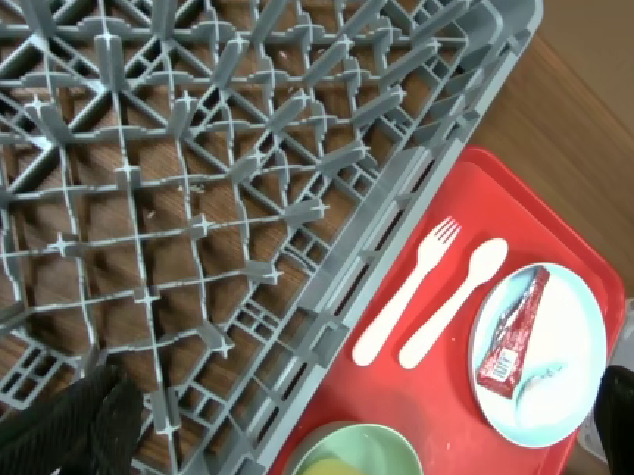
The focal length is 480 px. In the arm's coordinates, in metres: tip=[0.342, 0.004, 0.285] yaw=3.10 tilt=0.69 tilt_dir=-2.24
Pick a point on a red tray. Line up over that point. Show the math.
Red tray: pixel (418, 399)
Going straight down, the gripper lands at: (198, 297)
Offset right in the image: about 0.196 m
Offset up in the image: about -0.097 m
Image right, in the arm's axes = (cos(yaw), sin(yaw)) = (cos(3.10), sin(3.10)) = (-0.999, 0.042)
Image up, in the arm's axes = (-sin(yaw), cos(yaw)) = (-0.042, -0.999)
Move = offset right * image right + offset up * image up = 0.196 * (-0.999, 0.042) + (-0.097) * (-0.042, -0.999) = (-0.192, 0.105) m
New position = tip + move = (0.342, 0.004) + (-0.192, 0.105) = (0.150, 0.109) m
Length of the move = sqrt((-0.192)^2 + 0.105^2) = 0.219 m
Lined up before moving (within 0.02 m)? 0.219 >= 0.02, so no
